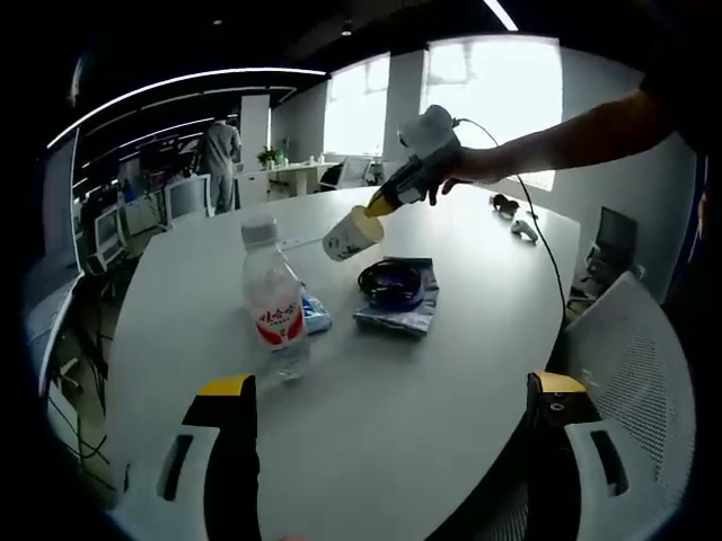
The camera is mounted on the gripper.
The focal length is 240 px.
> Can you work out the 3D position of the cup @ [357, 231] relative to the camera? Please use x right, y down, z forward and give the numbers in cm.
[-3.9, -6.5, 33.4]
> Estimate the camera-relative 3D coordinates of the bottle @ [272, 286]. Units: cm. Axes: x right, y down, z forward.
[-9.4, 0.8, 18.6]
